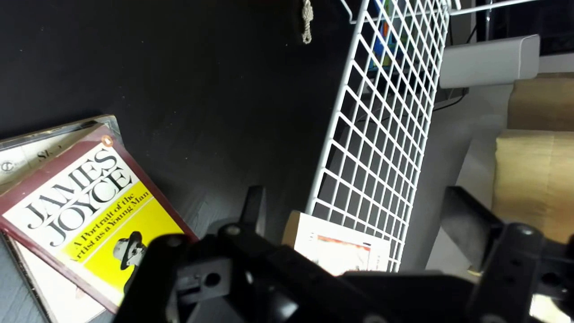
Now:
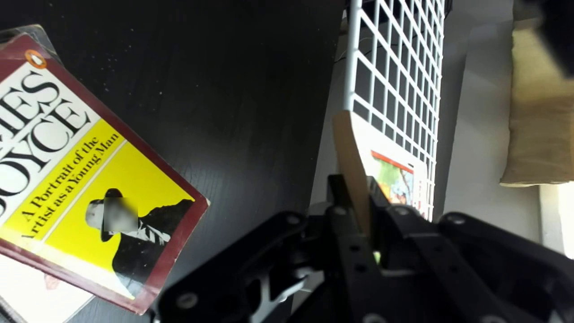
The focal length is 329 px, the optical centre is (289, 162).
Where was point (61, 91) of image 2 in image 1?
[117, 162]
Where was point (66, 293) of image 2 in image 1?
[87, 302]
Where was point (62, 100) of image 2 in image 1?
[116, 168]
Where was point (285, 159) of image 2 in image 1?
[281, 216]
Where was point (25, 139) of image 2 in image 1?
[88, 193]
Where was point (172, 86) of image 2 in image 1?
[196, 153]
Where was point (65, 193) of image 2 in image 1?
[104, 232]
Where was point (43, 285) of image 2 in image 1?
[73, 295]
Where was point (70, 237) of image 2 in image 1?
[100, 264]
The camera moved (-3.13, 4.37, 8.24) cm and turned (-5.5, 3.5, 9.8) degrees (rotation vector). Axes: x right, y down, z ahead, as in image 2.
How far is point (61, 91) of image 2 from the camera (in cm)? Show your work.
Same point in image 1: (117, 162)
Lens distortion: small
With the camera's turn undone = (117, 162) rotated by (5.5, -3.5, -9.8) degrees = (90, 162)
Parallax in y = 162 - 91 = 71 px
Pixels from centre = 162 - 162 = 0 px
Depth = (focal length * move down - pixels from centre * move ahead) / parallax = (329 * 4.37 - 0 * 8.24) / 71 = (1437.73 - 0) / 71 = 1437.73 / 71 = 20.2 cm
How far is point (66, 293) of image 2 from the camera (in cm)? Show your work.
Same point in image 1: (87, 302)
Lens distortion: small
With the camera's turn undone = (87, 302) rotated by (5.5, -3.5, -9.8) degrees = (92, 304)
Parallax in x = 92 - 66 = 26 px
Pixels from centre = 92 - 289 = -197 px
Depth = (focal length * move right - pixels from centre * move ahead) / parallax = (329 * (-3.13) - (-197) * 8.24) / 26 = (-1029.77 - (-1623.28)) / 26 = 593.51 / 26 = 22.8 cm
